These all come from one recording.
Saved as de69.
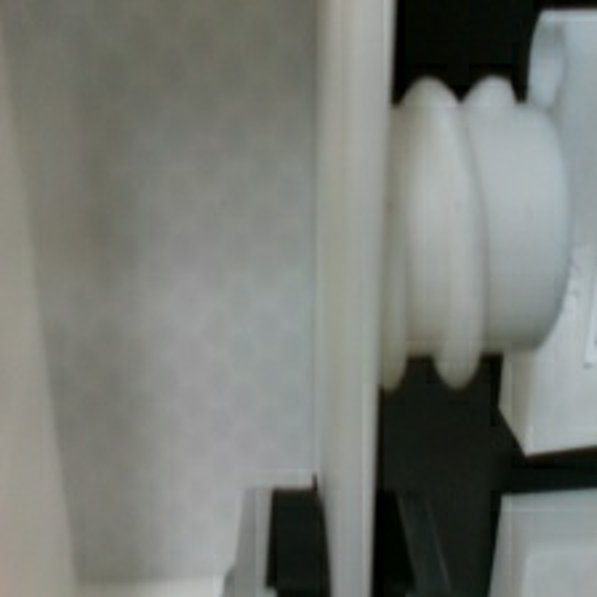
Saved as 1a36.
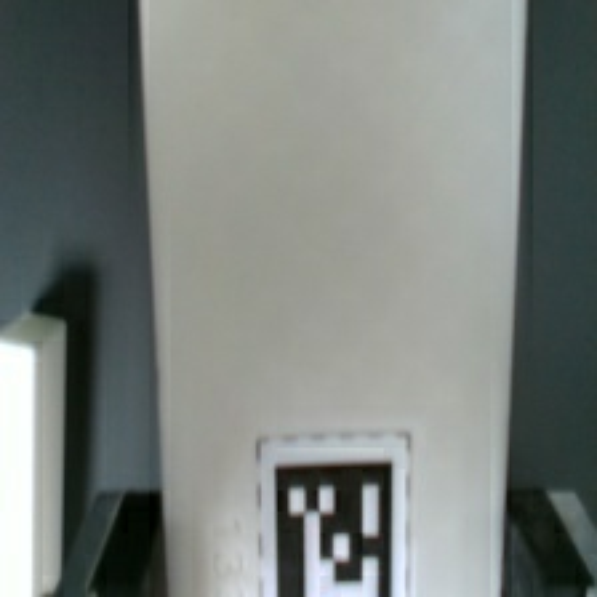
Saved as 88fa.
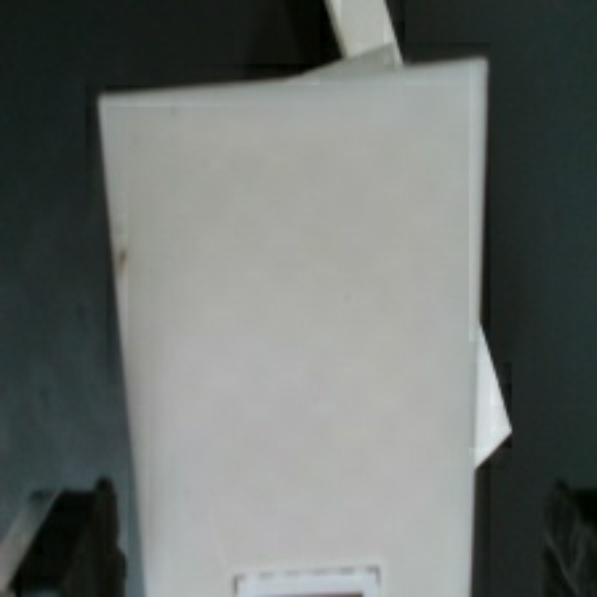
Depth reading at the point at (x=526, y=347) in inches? 9.4 in
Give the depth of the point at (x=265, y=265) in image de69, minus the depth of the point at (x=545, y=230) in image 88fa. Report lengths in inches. -5.4 in
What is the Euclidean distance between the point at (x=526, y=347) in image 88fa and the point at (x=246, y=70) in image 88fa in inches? 7.0 in
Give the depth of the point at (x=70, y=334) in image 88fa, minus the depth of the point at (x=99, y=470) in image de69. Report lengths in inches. 5.3 in
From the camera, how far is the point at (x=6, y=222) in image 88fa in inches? 9.2 in
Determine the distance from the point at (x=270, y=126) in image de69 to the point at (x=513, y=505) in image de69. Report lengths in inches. 3.4 in
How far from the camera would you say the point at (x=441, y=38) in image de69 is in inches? 3.5 in
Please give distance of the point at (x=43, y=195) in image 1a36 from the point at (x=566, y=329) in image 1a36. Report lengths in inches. 11.3 in
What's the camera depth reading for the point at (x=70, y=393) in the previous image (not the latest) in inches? 9.1 in
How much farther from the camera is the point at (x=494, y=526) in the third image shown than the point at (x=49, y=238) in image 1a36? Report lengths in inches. 1.4 in
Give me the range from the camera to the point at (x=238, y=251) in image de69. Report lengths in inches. 3.6 in
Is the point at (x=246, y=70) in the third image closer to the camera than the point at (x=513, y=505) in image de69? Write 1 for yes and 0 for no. 0
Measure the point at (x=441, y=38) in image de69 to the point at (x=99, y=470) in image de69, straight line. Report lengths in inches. 4.0 in
